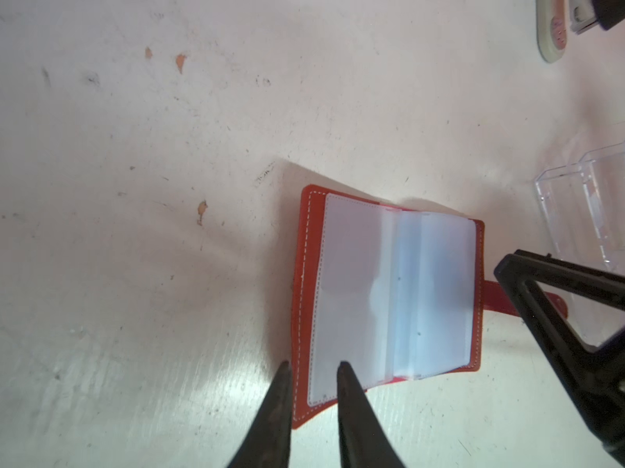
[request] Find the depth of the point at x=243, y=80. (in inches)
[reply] Roughly 5.1 in from the viewpoint.
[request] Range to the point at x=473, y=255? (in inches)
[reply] Close to 7.4 in.
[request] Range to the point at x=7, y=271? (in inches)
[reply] The depth is 3.7 in.
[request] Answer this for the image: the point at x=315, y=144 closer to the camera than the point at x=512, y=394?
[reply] yep
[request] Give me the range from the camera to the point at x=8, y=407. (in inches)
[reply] 3.8 in or so.
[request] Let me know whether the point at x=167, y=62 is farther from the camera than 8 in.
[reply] nope
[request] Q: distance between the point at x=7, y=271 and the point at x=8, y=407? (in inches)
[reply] 1.8 in or so.
